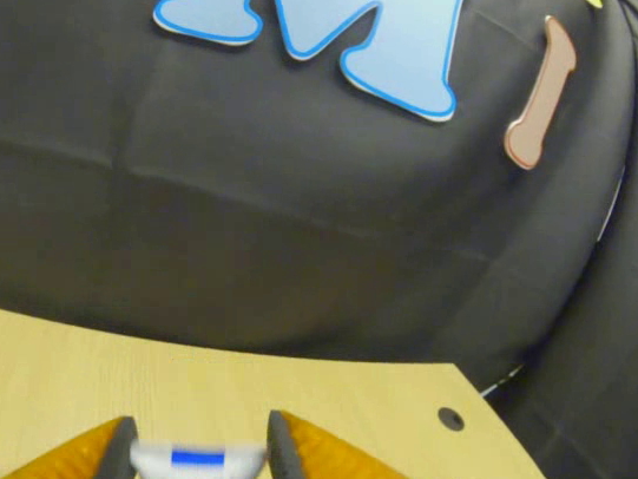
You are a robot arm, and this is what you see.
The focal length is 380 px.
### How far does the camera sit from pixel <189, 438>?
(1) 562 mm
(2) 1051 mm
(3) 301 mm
(3) 301 mm

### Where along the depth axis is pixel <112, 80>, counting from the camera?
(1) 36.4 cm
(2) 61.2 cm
(1) 36.4 cm

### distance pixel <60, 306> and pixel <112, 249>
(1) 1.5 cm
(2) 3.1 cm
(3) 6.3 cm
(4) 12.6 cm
(4) 12.6 cm

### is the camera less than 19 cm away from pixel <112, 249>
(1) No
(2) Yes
(1) No

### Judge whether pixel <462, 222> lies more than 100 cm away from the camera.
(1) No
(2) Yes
(1) No

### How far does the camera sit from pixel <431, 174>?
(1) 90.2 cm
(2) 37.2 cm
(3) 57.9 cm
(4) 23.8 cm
(3) 57.9 cm

